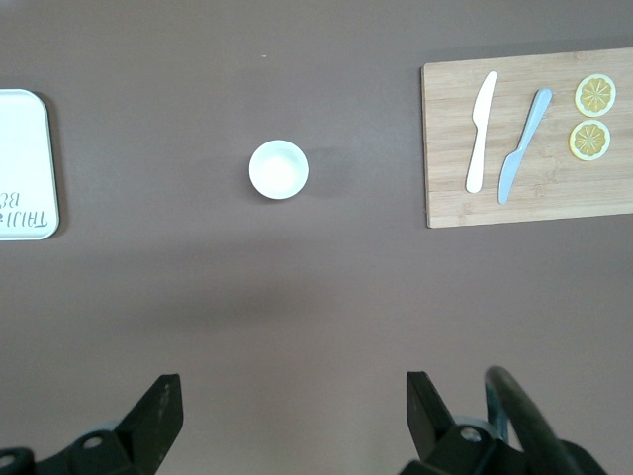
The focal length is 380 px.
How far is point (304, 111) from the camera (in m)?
0.567
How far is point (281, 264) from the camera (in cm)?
59.7
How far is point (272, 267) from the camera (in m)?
0.597
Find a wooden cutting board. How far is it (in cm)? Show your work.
Pixel: (557, 185)
Edge pixels: (524, 56), (536, 219)
Size in pixels = sqrt((536 - 524)**2 + (219 - 56)**2) = 163 px
Physical size ~ 23.7 cm
Depth = focal length * physical size / size in pixels = 380 * 23.7 / 163 = 55.3 cm
